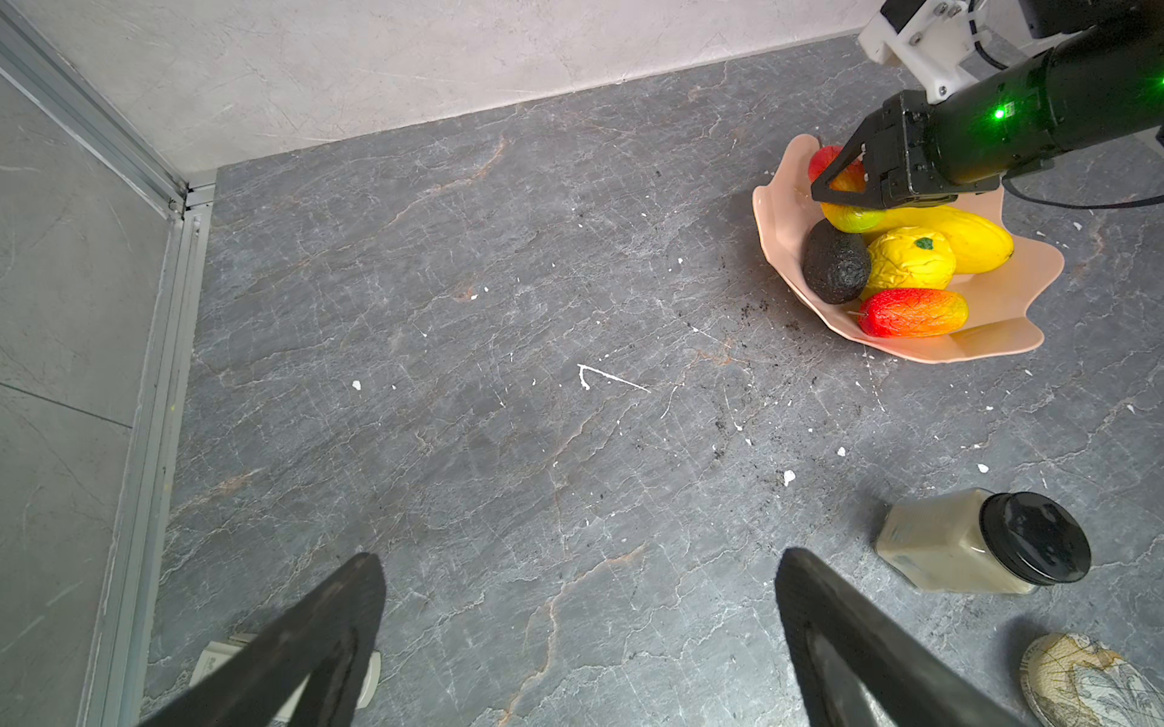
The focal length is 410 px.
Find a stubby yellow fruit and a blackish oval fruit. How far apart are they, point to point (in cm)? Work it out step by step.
Stubby yellow fruit: pixel (910, 261), depth ≈ 34.9 cm
Blackish oval fruit: pixel (834, 264), depth ≈ 36.4 cm
Offset in the image plane ≈ 5.6 cm
Depth offset = 36.4 - 34.9 = 1.5 cm
Straight-line distance = √(offset in the image plane² + depth offset²) = √(5.6² + 1.5²) = 5.8 cm
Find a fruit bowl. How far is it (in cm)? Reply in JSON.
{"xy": [1008, 340], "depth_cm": 32.8}
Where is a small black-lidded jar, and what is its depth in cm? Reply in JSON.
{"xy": [983, 544], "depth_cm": 22.4}
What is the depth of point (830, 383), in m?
0.363
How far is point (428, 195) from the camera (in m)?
0.472
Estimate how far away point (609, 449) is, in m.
0.338
